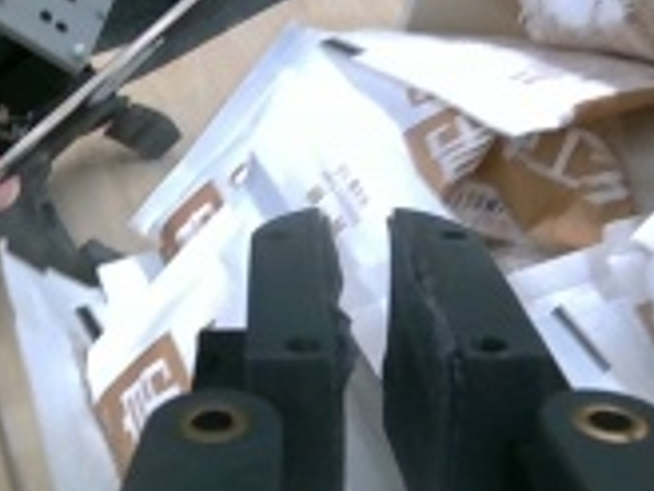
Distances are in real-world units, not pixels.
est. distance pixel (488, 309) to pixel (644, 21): 7.9 cm
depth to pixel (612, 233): 13.2 cm
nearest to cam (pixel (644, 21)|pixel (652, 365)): pixel (652, 365)
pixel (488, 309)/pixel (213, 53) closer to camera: pixel (488, 309)
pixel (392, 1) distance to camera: 17.1 cm
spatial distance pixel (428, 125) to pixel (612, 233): 3.2 cm
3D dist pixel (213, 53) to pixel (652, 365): 9.0 cm
